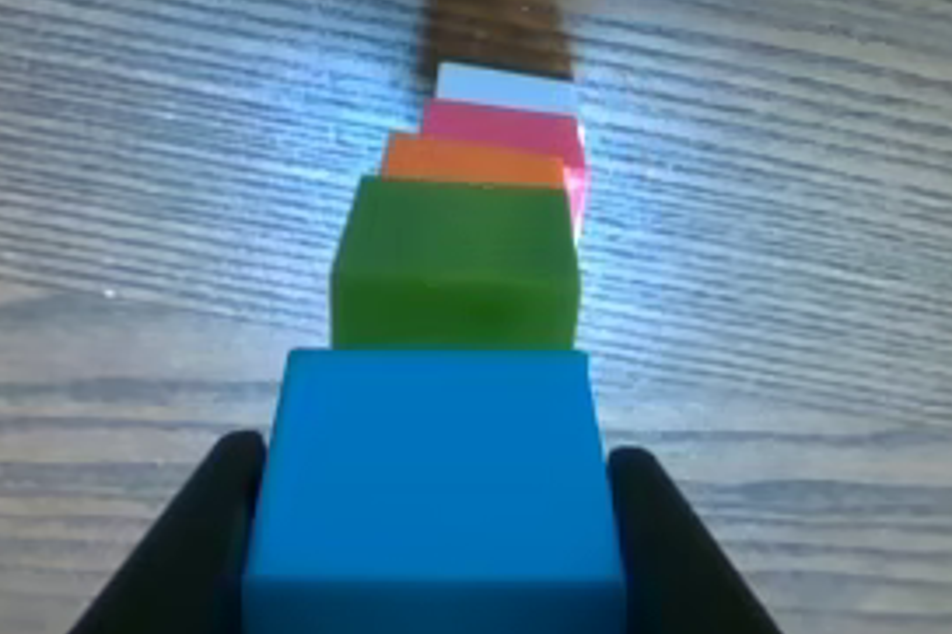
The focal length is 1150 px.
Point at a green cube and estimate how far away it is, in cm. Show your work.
Position in the image: (432, 278)
Edges: (337, 262), (575, 262)
Apparent size = 575 - 337 = 238 px
True size ≈ 2.7 cm
Depth = focal length * true size / apparent size = 1150 * 2.7 / 238 = 13.0 cm
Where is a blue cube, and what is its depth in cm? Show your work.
Position in the image: (432, 576)
Edges: (250, 560), (617, 560)
Apparent size = 617 - 250 = 367 px
True size ≈ 2.5 cm
Depth = focal length * true size / apparent size = 1150 * 2.5 / 367 = 7.8 cm
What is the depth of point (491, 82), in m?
0.213
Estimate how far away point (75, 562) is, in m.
0.257
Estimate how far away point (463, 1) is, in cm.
21.2
